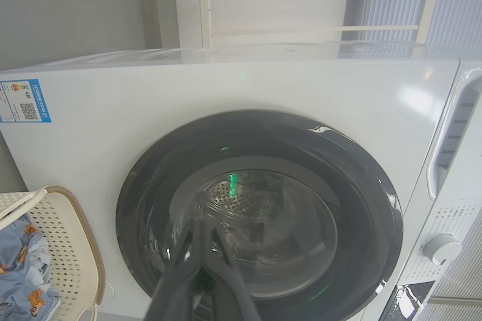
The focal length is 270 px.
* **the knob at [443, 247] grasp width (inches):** 2.0
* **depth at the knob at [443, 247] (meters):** 0.407
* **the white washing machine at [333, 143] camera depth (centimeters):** 32.7
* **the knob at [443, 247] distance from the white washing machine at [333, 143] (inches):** 10.8
